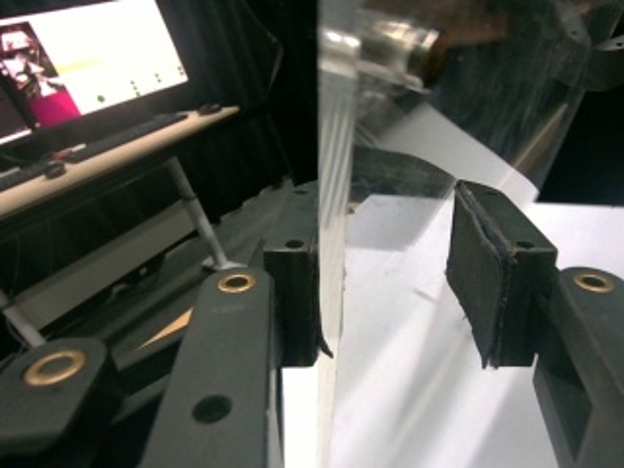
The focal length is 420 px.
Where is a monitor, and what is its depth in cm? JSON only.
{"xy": [86, 57], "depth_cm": 151.7}
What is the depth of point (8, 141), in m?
1.394
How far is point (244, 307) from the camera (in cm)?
6.9
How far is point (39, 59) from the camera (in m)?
1.410
